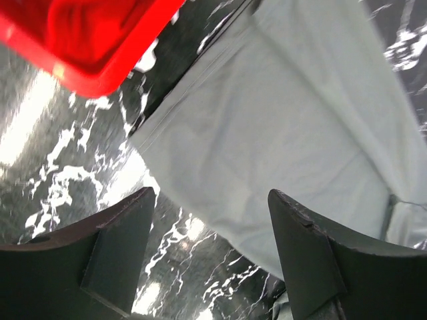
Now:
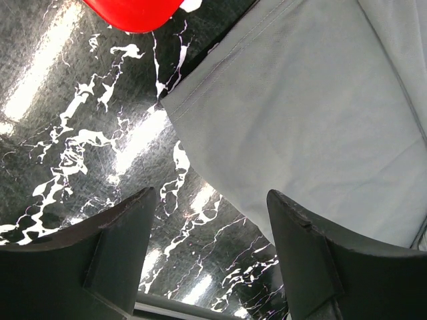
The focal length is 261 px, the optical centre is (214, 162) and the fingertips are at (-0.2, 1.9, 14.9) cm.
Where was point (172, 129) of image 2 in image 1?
[141, 160]
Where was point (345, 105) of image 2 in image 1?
[288, 129]
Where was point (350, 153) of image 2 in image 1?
[300, 168]
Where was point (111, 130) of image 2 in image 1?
[90, 165]
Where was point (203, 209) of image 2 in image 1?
[176, 227]
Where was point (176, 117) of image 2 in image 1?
[143, 150]
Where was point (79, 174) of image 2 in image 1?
[64, 205]
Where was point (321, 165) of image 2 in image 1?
[277, 181]
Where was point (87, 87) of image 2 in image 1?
[69, 132]
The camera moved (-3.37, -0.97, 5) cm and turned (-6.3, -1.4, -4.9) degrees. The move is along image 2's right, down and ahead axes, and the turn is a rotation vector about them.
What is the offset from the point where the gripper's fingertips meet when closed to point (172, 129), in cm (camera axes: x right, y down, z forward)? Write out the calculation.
In image 1: (141, 160)
Lens distortion: small
With the camera's turn undone = (141, 160) rotated by (6.3, 1.4, 4.9) degrees = (149, 125)
Disparity in x = 149 - 172 = -23 px
Pixels from centre = 149 - 214 = -65 px
Depth = (focal length · move right - pixels from centre · move ahead) / disparity = (261 · (-3.37) - (-65) · 5) / (-23) = (-879.57 - (-325)) / (-23) = -554.57 / (-23) = 24.1 cm
Right of the camera = (x - centre x) · depth / focal length = (172 - 214) · 24.1 / 261 = -3.9 cm
Down from the camera = (y - centre y) · depth / focal length = (129 - 162) · 24.1 / 261 = -3.0 cm
From the fingertips = (right, down, depth) - fingertips = (-3.9, -3.0, 24.1) - (-0.2, 1.9, 14.9) = (-3.7, -4.9, 9.2) cm
Between the fingers? no
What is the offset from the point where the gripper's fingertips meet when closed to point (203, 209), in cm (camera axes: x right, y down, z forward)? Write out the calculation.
In image 1: (176, 227)
Lens distortion: small
With the camera's turn undone = (176, 227) rotated by (6.3, 1.4, 4.9) degrees = (179, 194)
Disparity in x = 179 - 203 = -24 px
Pixels from centre = 179 - 214 = -35 px
Depth = (focal length · move right - pixels from centre · move ahead) / disparity = (261 · (-3.37) - (-35) · 5) / (-24) = (-879.57 - (-175)) / (-24) = -704.57 / (-24) = 29.4 cm
Right of the camera = (x - centre x) · depth / focal length = (203 - 214) · 29.4 / 261 = -1.2 cm
Down from the camera = (y - centre y) · depth / focal length = (209 - 162) · 29.4 / 261 = 5.3 cm
From the fingertips = (right, down, depth) - fingertips = (-1.2, 5.3, 29.4) - (-0.2, 1.9, 14.9) = (-1.0, 3.4, 14.5) cm
Between the fingers? no
